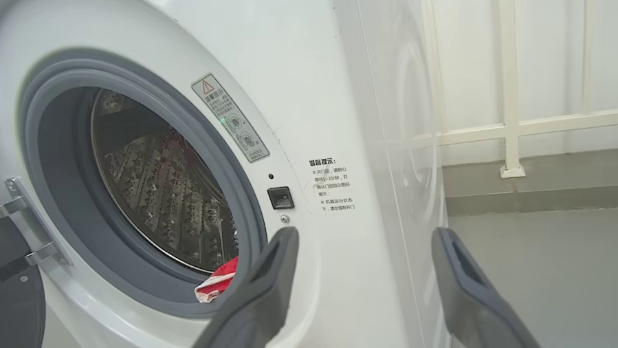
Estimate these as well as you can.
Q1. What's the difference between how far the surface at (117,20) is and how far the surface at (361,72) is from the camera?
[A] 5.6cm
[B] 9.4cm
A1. A

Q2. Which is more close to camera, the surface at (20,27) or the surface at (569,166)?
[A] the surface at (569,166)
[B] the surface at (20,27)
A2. B

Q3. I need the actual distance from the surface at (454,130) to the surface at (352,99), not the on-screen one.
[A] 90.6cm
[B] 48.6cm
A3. A

